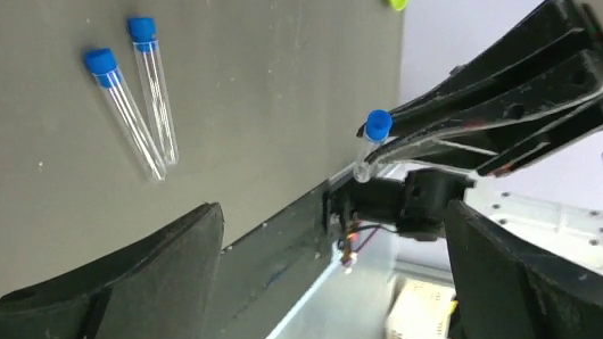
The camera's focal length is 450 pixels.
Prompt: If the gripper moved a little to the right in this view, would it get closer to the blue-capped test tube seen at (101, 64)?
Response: No

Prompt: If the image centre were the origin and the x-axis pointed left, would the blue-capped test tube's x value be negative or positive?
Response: Positive

